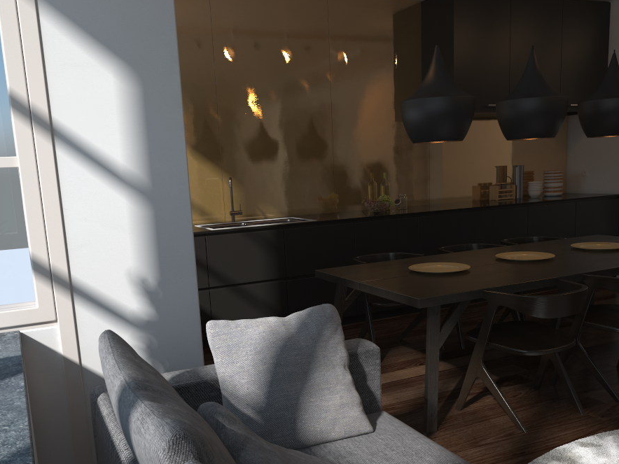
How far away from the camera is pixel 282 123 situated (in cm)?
551

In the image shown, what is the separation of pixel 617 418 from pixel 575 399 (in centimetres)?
21

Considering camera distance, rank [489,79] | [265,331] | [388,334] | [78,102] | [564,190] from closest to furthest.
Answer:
[265,331], [78,102], [388,334], [489,79], [564,190]

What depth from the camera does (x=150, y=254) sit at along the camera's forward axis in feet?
7.37

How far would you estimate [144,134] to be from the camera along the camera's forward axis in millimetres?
2212

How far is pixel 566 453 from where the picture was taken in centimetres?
267

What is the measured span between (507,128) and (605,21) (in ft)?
11.5

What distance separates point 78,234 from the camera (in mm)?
2133

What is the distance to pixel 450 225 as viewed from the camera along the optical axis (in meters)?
5.52

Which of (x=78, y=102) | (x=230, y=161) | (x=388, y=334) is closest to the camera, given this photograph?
(x=78, y=102)

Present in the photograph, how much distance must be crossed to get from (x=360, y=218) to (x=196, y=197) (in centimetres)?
138

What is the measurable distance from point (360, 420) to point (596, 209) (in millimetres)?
5200

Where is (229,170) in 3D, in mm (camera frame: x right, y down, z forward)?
(-682, -519, 5326)

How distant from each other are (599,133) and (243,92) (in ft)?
9.10

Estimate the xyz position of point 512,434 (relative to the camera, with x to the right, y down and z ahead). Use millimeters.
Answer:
(979, 972, 2915)

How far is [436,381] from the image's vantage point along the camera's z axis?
3001 millimetres

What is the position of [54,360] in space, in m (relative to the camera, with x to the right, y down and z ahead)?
(-0.89, 0.45, 2.12)

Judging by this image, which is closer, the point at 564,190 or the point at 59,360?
the point at 59,360

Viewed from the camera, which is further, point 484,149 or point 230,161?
point 484,149

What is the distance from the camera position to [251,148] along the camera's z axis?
5.40 m

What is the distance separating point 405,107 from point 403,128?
8.67ft

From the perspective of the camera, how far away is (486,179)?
6.56 meters

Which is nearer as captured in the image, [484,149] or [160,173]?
[160,173]
